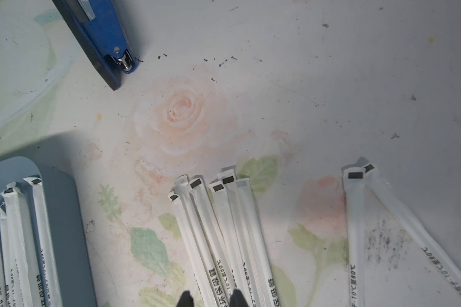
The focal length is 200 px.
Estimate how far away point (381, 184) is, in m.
0.16
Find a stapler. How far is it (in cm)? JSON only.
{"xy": [88, 12], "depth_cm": 19.4}
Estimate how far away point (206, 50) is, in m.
0.20
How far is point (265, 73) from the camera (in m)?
0.19
